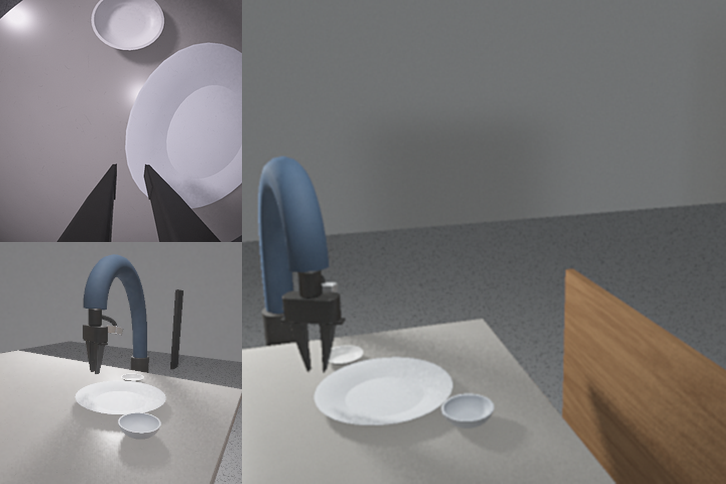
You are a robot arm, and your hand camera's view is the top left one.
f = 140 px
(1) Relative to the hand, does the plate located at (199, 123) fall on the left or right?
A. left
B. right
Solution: B
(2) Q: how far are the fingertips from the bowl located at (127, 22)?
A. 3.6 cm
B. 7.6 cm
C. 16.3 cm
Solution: C
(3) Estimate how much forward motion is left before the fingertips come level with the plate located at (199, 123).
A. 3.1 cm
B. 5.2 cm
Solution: B
